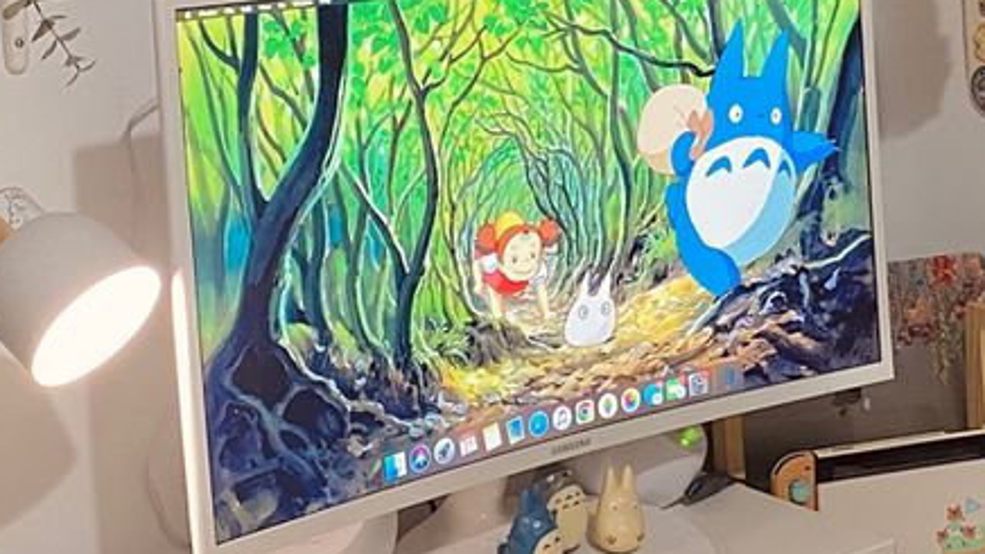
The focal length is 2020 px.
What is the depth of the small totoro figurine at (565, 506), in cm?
158.8
